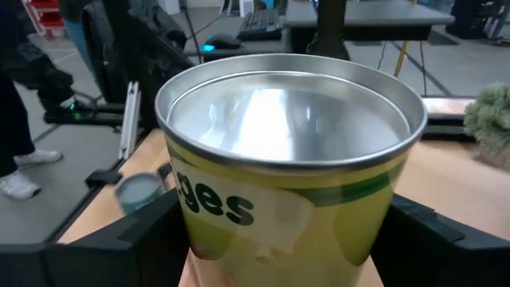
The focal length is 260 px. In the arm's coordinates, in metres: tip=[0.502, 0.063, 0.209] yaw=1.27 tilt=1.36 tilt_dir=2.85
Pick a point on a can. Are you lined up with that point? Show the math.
Can: pixel (273, 224)
Spot straight below the gripper: (278, 189)
Gap right in the image ≈ -0.004 m
Gap up in the image ≈ -0.043 m
Image right, in the arm's axes = (cos(yaw), sin(yaw)) = (cos(1.27), sin(1.27)) = (0.296, 0.955)
Image up, in the arm's axes = (-sin(yaw), cos(yaw)) = (-0.955, 0.296)
Move = gap right × image right + gap up × image up = -0.004 × (0.296, 0.955) + (-0.043) × (-0.955, 0.296) = (0.040, -0.017) m
New position = tip + move = (0.502, 0.063) + (0.040, -0.017) = (0.542, 0.046) m
Length of the move = √(0.040² + (-0.017)²) = 0.043 m
Lined up (within 0.02 m)? 0.043 ≥ 0.02, so no
